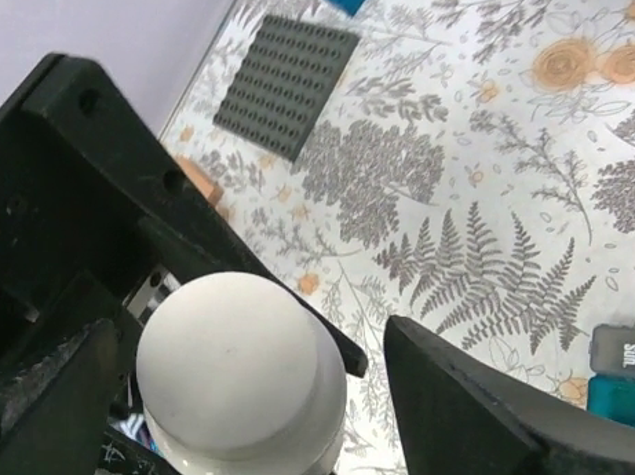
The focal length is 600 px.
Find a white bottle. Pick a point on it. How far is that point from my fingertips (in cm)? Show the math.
Where the fingertips would meet: pixel (249, 332), depth ≈ 14.9 cm
White bottle: pixel (240, 365), depth ≈ 12.0 cm
Forward = object depth - fingertip depth = 12.0 - 14.9 = -2.9 cm
Right of the fingertips ≈ -0.2 cm
Down from the fingertips ≈ 0.3 cm
Straight-line distance = √(forward² + right² + down²) = √((-2.9)² + (-0.2)² + 0.3²) = 2.9 cm
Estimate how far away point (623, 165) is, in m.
0.37
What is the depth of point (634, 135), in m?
0.37
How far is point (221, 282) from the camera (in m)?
0.13
